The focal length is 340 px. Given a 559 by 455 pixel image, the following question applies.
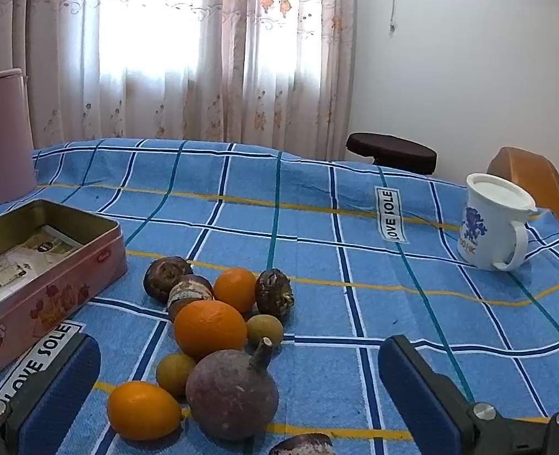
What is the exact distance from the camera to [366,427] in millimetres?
172

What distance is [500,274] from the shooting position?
354 millimetres

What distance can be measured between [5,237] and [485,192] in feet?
1.812

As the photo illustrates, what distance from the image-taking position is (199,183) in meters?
0.468

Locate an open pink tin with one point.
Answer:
(25, 285)

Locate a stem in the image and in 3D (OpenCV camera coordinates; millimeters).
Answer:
(262, 354), at (-7, 64, 162)

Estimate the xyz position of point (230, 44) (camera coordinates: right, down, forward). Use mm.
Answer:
(-205, -856, 1407)

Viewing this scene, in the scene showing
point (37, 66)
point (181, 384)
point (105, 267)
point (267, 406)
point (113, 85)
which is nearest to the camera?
point (267, 406)

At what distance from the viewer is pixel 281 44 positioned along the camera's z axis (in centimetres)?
175.1

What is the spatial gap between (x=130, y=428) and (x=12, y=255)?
26.7 centimetres

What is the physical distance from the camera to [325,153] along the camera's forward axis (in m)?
2.377

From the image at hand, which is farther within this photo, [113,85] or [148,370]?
[113,85]

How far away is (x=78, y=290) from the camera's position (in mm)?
234

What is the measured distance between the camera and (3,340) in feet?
0.535

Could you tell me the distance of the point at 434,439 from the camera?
6.8 cm

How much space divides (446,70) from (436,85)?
148mm

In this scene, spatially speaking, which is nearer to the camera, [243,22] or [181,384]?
[181,384]

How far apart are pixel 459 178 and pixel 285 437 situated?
2.480m

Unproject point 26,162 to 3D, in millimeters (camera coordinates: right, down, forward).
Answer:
(-409, -112, 433)
